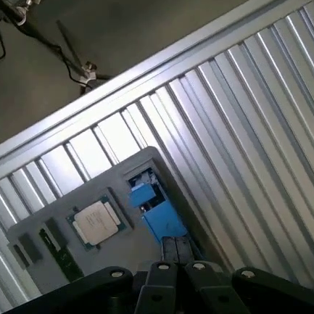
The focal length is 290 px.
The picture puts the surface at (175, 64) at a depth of 338 millimetres.
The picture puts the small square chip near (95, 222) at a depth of 324 millimetres.
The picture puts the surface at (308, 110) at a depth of 341 millimetres.
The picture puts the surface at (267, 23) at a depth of 336 millimetres.
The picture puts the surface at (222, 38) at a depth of 336 millimetres.
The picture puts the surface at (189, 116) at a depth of 340 millimetres.
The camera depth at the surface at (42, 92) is 1145 millimetres.
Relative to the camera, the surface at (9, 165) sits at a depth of 339 millimetres.
